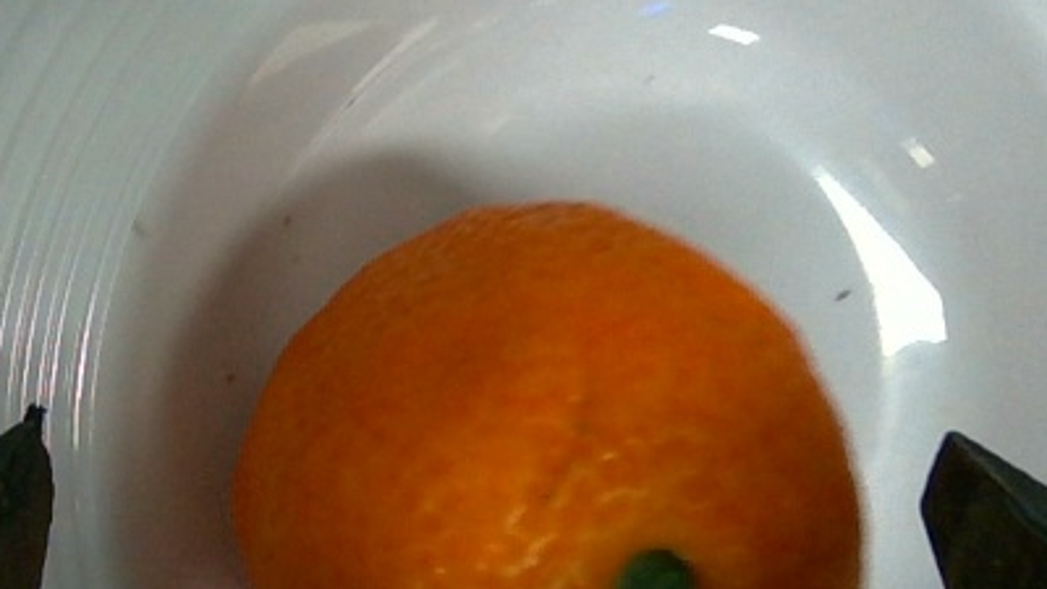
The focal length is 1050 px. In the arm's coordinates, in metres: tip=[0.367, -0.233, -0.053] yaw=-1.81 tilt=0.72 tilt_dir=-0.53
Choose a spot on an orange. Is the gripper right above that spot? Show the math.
Orange: at (550, 522)
Where the gripper would land: (487, 467)
Offset right in the image ≈ 0.002 m
Offset up in the image ≈ -0.005 m
Image right, in the arm's axes = (cos(yaw), sin(yaw)) = (cos(-1.81), sin(-1.81)) = (-0.237, -0.972)
Image up, in the arm's axes = (-sin(yaw), cos(yaw)) = (0.972, -0.237)
Move = offset right * image right + offset up * image up = 0.002 * (-0.237, -0.972) + (-0.005) * (0.972, -0.237) = (-0.005, -0.001) m
Goal = tip + move = (0.367, -0.233) + (-0.005, -0.001) = (0.362, -0.234) m
Length of the move = sqrt((-0.005)^2 + (-0.001)^2) = 0.005 m
Lined up (within 0.02 m)? 0.005 < 0.02, so yes
